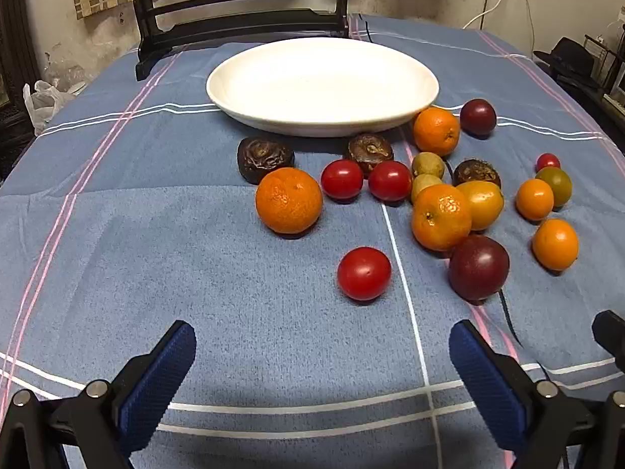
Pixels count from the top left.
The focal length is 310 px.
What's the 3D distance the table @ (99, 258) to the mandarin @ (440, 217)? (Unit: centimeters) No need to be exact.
It comes to 24cm.
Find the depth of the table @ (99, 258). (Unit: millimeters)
Approximately 188mm.
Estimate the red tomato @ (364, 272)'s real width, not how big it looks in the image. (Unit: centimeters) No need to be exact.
Close to 3cm.
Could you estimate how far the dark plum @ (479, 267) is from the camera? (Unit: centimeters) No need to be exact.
16cm from the camera.
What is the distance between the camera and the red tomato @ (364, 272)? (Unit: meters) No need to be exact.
0.16m.
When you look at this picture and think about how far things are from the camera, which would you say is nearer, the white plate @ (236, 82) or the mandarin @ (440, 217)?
The mandarin, it seems.
